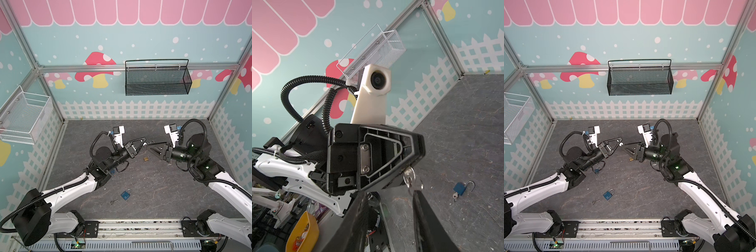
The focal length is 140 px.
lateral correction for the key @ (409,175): Right
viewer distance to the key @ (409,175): 0.123 meters
